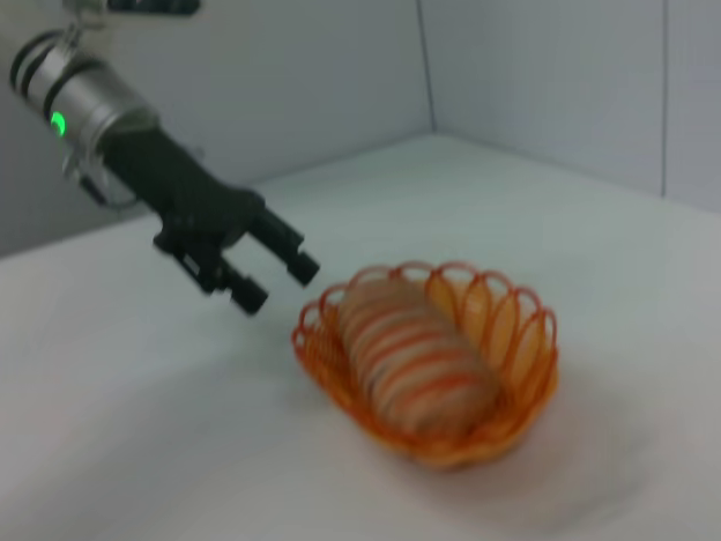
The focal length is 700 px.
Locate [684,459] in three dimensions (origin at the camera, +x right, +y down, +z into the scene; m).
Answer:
(0.157, 0.092, 0.342)

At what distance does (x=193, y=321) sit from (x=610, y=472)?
34.1cm

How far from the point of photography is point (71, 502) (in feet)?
1.27

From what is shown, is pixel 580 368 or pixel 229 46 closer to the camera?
pixel 580 368

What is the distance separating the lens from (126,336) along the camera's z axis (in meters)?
0.56

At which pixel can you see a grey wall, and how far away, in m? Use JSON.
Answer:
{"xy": [335, 72], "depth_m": 0.904}

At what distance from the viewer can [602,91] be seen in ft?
2.19

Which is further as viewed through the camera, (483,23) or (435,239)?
(483,23)

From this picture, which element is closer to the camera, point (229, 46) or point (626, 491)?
point (626, 491)

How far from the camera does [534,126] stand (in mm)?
781

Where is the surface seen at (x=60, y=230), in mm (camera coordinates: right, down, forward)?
(-346, -46, 818)

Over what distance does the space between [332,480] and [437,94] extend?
687 millimetres

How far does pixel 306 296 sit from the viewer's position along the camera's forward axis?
0.57 metres

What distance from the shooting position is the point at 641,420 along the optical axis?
37.2cm

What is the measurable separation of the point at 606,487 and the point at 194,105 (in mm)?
671

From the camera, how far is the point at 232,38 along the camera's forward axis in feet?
2.75

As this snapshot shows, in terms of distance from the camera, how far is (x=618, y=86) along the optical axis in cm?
64.8

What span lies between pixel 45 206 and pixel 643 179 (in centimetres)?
64.0
